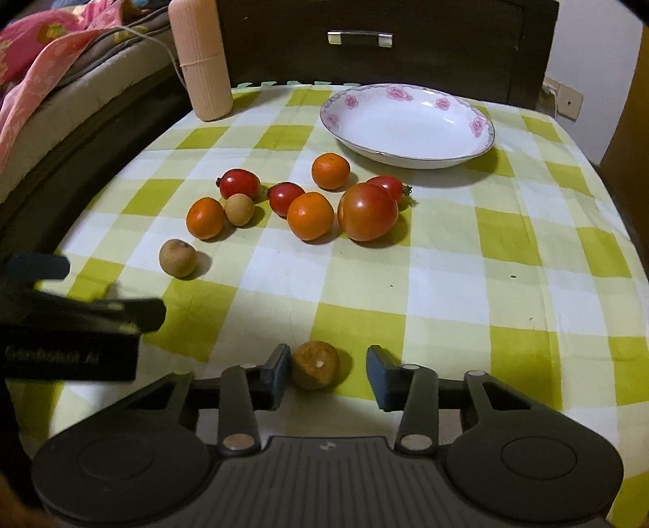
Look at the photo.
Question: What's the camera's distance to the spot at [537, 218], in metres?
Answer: 0.222 m

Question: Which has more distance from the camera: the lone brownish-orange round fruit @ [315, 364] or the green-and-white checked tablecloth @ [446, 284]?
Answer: the green-and-white checked tablecloth

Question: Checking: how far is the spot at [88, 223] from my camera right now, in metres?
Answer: 0.246 m

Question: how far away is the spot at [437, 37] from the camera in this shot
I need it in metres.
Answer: 0.293 m

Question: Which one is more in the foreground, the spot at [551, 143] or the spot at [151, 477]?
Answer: the spot at [151, 477]

